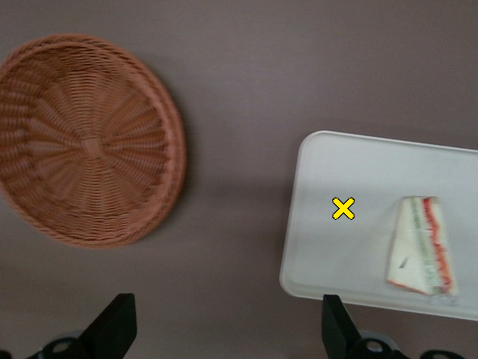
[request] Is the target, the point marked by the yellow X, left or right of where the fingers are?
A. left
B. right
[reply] B. right
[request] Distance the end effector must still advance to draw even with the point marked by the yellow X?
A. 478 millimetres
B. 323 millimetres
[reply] B. 323 millimetres
